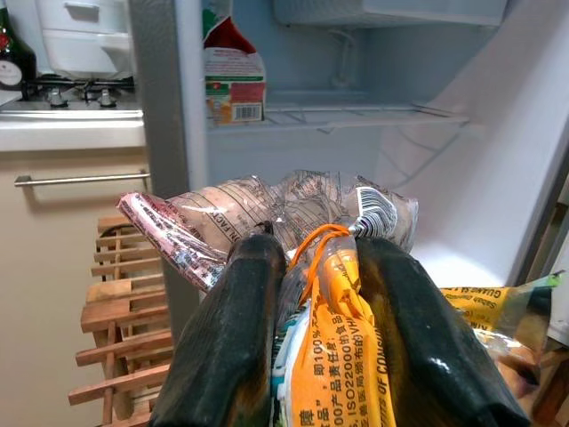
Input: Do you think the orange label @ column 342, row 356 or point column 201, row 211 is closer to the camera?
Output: the orange label @ column 342, row 356
